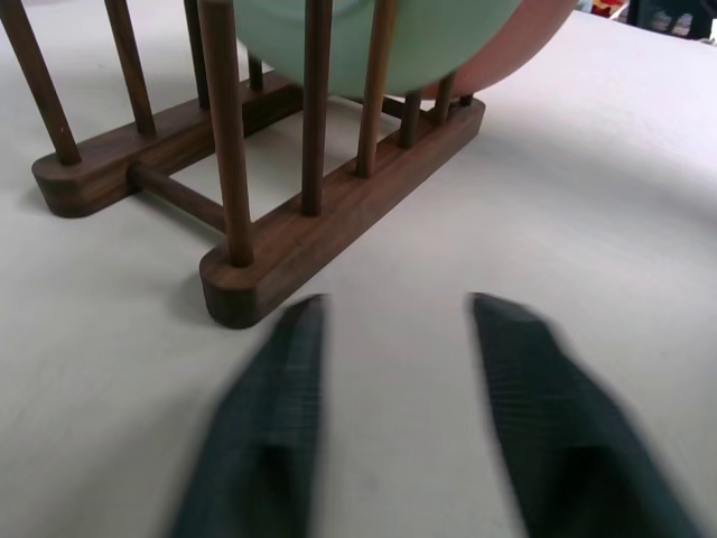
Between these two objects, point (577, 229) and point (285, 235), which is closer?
point (285, 235)

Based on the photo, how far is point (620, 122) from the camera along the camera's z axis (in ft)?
1.067

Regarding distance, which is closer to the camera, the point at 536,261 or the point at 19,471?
the point at 19,471

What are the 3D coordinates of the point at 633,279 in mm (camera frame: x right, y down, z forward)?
(125, 4, 198)

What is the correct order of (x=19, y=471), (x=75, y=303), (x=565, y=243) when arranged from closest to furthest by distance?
(x=19, y=471) < (x=75, y=303) < (x=565, y=243)

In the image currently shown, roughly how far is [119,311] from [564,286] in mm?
178

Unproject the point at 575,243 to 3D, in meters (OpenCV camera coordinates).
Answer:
(0.105, -0.013, 0.213)

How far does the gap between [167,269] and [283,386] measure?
0.398 ft

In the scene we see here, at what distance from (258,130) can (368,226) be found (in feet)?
0.339

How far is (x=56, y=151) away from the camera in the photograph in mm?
184

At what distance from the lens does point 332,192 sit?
0.190m

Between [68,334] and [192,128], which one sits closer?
[68,334]

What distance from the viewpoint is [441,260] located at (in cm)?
19.7

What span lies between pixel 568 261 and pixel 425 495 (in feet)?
0.434

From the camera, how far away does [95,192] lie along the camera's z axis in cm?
18.9

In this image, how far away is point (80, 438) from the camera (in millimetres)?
122

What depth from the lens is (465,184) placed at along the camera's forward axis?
0.244 meters

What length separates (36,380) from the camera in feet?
0.436

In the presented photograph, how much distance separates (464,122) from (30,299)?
0.225 m

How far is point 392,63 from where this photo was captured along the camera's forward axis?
0.180 m

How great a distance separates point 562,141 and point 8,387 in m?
0.315

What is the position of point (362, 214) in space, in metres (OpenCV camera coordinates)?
(0.002, -0.025, 0.195)

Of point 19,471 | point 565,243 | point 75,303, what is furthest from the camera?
point 565,243
